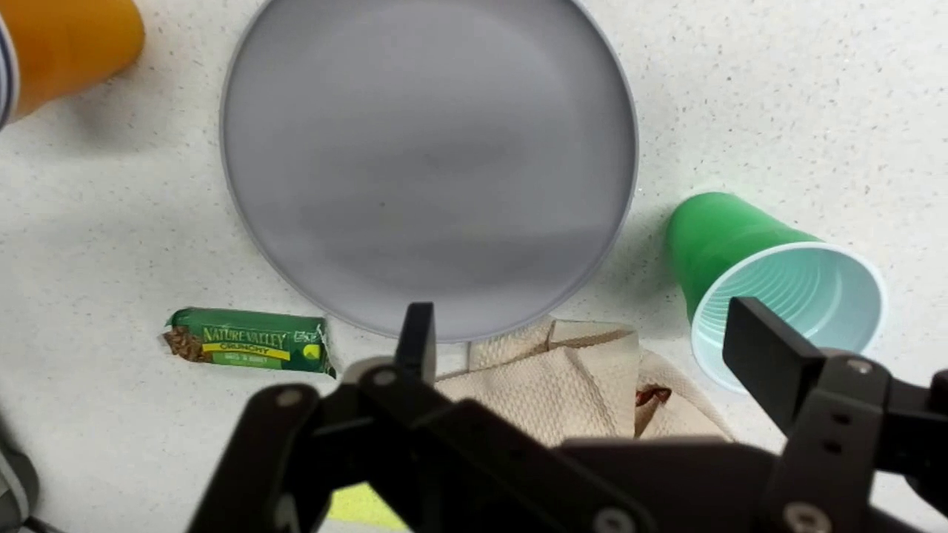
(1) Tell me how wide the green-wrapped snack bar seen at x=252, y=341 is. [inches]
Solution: 1.7
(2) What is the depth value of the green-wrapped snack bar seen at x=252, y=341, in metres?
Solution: 0.409
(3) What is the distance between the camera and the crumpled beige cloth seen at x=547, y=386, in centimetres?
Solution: 41.1
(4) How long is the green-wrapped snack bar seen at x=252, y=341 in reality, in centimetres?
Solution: 12.4
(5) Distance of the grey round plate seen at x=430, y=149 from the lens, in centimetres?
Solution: 35.5
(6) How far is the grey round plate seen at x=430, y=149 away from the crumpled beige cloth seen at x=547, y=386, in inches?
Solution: 7.7
